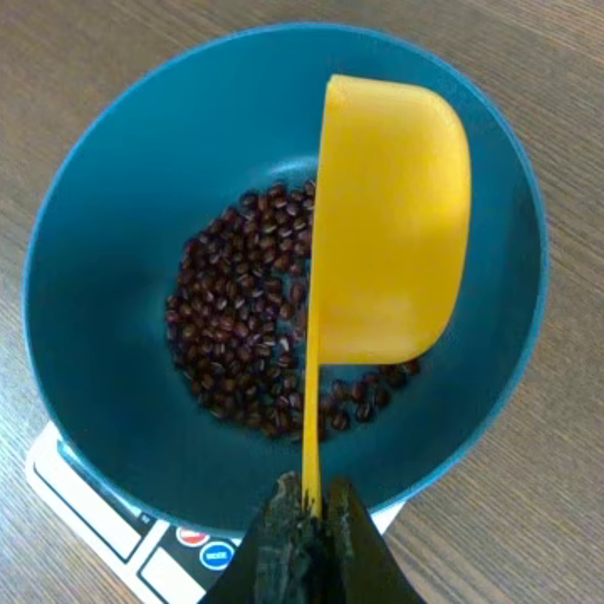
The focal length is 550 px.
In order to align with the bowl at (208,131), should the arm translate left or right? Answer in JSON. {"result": "left"}
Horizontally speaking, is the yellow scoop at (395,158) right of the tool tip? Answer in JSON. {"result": true}
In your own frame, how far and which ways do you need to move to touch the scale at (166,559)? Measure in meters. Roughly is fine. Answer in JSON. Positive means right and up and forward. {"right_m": -0.07, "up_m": -0.13, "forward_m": 0.09}
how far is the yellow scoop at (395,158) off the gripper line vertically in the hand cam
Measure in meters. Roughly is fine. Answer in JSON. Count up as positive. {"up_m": 0.05}
